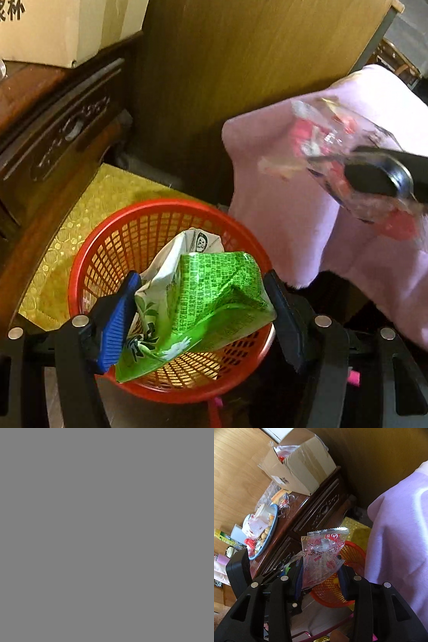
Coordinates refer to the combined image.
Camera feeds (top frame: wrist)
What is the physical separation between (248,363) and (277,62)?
46.4 cm

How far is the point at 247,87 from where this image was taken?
1.383ft

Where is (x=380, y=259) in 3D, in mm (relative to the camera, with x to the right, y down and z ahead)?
(165, 44, 189)

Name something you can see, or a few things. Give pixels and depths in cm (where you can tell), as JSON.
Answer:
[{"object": "cardboard box", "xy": [48, 3]}, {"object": "yellow mat", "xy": [94, 214], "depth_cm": 40.2}, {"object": "dark carved wooden cabinet", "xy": [10, 168], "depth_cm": 19.3}, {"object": "red mesh basket", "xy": [141, 222]}, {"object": "crumpled green wrapper", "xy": [202, 295], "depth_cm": 8.6}]

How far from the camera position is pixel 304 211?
0.643 ft

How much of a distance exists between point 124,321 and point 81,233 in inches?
13.84

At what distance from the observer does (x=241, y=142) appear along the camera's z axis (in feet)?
0.915

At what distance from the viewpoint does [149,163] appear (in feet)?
2.178

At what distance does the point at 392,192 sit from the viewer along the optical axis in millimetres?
70

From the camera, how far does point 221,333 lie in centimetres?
10.1

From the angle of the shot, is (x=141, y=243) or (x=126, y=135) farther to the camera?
(x=126, y=135)

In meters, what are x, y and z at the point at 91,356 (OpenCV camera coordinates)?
(-0.038, 0.046, 0.058)

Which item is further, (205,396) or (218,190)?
(218,190)

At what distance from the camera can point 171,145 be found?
59.3 centimetres

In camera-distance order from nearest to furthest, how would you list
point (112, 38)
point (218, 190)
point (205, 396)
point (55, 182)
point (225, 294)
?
1. point (225, 294)
2. point (205, 396)
3. point (112, 38)
4. point (55, 182)
5. point (218, 190)

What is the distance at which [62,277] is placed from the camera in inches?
12.97

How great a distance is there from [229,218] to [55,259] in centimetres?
30.9

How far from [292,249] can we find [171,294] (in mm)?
148
